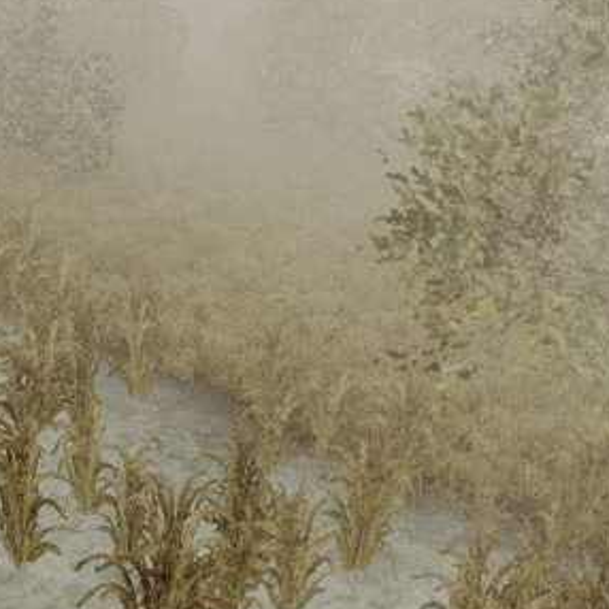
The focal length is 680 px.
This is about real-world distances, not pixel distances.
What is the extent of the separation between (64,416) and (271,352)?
2.73 meters

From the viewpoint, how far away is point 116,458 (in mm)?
8243

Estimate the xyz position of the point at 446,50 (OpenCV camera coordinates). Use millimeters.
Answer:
(4137, -7589, 19395)

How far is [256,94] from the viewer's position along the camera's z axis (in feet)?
95.8

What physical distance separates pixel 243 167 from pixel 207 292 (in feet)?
28.9

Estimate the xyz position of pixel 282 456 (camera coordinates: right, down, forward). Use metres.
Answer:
(-0.30, 1.66, 8.27)

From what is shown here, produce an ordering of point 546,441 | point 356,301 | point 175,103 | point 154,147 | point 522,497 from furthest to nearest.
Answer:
point 175,103 > point 154,147 > point 356,301 > point 546,441 > point 522,497

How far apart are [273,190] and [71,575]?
12.4 meters

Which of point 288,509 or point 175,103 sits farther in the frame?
point 175,103

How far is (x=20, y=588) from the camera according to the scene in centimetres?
666

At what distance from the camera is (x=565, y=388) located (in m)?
10.2

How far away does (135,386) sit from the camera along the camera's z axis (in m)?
8.97

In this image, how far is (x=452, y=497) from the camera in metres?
8.45

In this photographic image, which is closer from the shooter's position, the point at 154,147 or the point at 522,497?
the point at 522,497

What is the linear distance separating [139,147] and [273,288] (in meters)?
8.27

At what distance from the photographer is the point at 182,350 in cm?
981

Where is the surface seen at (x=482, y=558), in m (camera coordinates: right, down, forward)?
(1.33, 1.86, 5.72)

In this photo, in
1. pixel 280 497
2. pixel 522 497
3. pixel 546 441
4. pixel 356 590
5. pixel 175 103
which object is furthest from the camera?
pixel 175 103

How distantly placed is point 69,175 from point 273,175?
531cm

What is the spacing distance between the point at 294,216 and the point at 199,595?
35.6ft

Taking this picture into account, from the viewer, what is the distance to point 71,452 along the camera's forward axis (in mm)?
6568

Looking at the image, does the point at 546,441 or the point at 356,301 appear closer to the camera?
the point at 546,441

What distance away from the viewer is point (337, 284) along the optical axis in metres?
13.1
